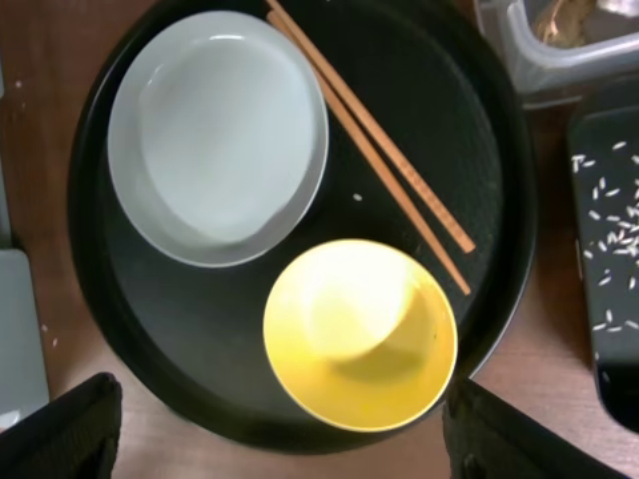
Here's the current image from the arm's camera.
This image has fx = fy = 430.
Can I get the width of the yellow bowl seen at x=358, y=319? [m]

0.119 m

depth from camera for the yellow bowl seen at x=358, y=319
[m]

0.308 m

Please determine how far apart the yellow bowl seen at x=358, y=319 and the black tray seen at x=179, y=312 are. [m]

0.156 m

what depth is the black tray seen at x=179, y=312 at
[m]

0.371 m

